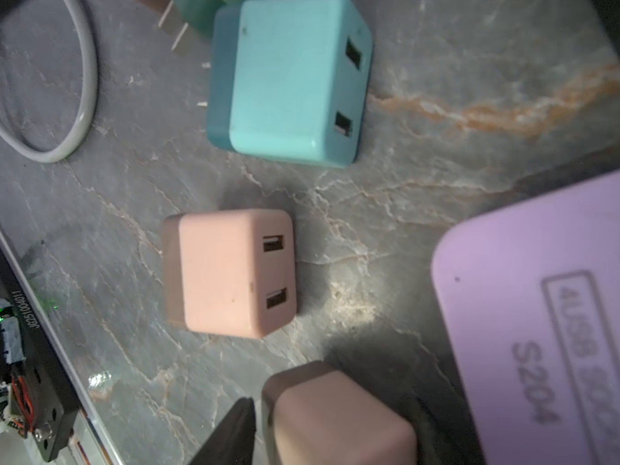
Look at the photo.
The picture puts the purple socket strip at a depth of 0.051 m.
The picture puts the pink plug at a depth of 0.069 m.
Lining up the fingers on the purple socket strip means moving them 0.045 m to the right and 0.055 m up.
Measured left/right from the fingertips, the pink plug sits 0.004 m to the right.
